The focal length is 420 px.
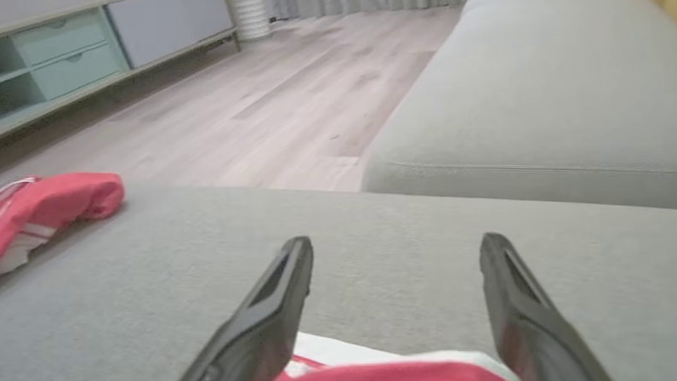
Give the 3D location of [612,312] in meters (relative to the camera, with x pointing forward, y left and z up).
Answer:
(0.235, -0.169, -0.075)

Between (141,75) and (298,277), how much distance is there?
3.172 m

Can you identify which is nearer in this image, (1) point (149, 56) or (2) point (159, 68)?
(1) point (149, 56)

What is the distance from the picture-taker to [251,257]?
0.361m

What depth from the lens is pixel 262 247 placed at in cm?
37.2

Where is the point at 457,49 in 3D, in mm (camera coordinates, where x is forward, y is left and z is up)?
(886, -255, 300)

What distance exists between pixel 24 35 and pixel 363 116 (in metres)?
1.463

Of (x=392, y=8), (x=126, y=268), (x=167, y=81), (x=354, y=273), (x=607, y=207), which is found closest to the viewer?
(x=354, y=273)

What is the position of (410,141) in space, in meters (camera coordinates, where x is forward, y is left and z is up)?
(0.583, -0.101, 0.068)

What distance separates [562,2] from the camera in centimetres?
107.9

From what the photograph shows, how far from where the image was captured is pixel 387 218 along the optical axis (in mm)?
381

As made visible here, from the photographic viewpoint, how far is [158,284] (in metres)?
0.355

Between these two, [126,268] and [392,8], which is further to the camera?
[392,8]

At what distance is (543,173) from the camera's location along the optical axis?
48.0 cm

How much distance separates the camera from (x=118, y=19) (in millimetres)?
2237

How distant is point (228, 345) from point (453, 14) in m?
3.355

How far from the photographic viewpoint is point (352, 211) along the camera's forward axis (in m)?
0.406

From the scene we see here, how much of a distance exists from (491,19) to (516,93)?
0.553 meters

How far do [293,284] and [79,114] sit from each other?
270.5 cm

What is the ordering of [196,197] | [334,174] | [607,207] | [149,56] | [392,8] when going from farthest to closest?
[392,8]
[149,56]
[334,174]
[196,197]
[607,207]

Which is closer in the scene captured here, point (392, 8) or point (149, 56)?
point (149, 56)

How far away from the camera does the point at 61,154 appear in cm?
191.4

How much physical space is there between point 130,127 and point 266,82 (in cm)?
68.1
